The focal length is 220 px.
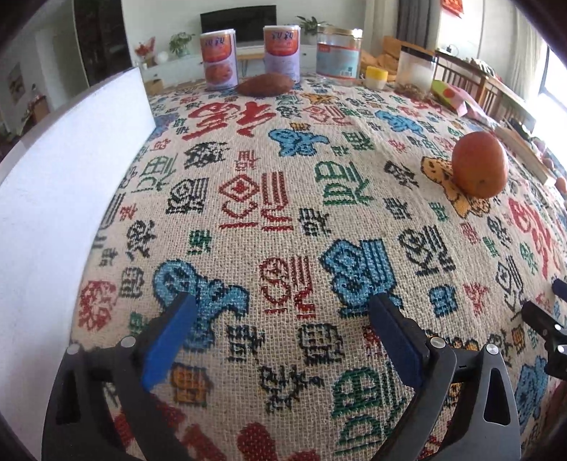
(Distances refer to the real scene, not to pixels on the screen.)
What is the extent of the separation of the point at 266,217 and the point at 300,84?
1.056 feet

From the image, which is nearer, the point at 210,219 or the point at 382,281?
the point at 382,281

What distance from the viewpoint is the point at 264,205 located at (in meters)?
0.15

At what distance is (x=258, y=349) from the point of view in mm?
97

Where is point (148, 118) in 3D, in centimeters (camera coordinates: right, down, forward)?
(-17.7, -14.9, 22.8)

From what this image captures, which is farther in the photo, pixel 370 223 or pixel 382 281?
pixel 370 223

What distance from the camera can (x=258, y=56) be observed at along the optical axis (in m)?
1.76

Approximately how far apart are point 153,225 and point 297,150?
0.14 metres

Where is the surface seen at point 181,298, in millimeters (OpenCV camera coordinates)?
(-50, 33, 97)

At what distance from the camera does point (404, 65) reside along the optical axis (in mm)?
316

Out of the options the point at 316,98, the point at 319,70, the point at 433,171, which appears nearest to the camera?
the point at 433,171

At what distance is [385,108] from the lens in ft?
0.95

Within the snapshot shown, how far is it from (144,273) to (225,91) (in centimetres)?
33.8

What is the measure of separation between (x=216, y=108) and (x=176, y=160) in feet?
0.43

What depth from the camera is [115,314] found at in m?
0.10

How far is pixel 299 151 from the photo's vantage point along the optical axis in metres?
0.20

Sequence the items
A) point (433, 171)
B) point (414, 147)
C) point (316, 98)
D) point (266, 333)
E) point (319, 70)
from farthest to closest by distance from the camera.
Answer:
point (319, 70)
point (316, 98)
point (414, 147)
point (433, 171)
point (266, 333)

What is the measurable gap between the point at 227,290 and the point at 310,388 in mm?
68

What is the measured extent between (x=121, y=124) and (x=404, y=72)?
0.51m

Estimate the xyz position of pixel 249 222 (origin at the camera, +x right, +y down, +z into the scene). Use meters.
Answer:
(-0.022, -0.005, 0.145)

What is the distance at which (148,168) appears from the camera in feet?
0.62

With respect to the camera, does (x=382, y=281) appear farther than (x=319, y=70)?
No

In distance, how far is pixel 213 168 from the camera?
18.2 centimetres
